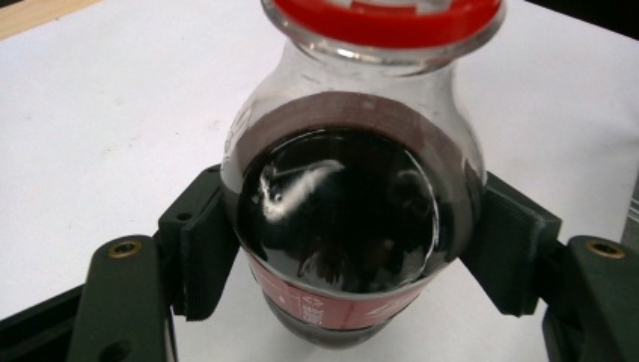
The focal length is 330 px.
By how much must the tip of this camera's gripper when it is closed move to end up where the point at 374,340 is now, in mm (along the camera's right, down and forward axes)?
(20, 84, 66)

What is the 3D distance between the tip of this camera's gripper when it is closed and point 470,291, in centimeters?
13.3

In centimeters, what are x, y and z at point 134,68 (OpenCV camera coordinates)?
(-16.2, -9.9, 28.4)

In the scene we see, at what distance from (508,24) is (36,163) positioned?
0.466 m

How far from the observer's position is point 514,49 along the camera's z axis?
1.126ft

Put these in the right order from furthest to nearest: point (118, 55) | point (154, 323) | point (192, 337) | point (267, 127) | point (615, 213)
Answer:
point (118, 55) > point (615, 213) > point (192, 337) > point (267, 127) > point (154, 323)

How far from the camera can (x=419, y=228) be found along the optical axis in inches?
2.81

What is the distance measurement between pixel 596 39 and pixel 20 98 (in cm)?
56.5

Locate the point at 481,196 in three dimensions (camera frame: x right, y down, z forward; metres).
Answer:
(0.042, 0.004, 0.085)

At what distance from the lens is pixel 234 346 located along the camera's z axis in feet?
0.561

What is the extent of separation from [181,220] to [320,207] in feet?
0.108

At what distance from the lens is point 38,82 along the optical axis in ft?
0.877

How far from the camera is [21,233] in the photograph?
0.197 metres

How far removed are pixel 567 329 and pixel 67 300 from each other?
0.335 ft

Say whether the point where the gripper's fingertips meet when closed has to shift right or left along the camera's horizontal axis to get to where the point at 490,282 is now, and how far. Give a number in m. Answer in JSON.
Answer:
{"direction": "right", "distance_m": 0.037}

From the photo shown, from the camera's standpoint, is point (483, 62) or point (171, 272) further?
point (483, 62)

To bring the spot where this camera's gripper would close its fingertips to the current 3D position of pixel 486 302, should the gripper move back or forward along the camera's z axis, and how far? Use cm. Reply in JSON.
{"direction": "forward", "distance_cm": 8.1}

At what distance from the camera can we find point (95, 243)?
19.6 centimetres

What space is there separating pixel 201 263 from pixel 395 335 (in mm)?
140

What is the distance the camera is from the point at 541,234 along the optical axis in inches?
2.95

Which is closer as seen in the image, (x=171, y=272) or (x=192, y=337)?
(x=171, y=272)

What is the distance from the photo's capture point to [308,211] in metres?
0.070

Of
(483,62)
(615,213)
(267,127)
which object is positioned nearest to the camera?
(267,127)

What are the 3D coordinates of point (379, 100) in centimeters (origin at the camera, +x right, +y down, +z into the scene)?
(1.2, -1.7, 6.7)

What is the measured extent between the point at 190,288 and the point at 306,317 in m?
0.033

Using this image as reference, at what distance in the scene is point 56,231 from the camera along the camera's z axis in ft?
0.651

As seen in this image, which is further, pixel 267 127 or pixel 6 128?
pixel 6 128
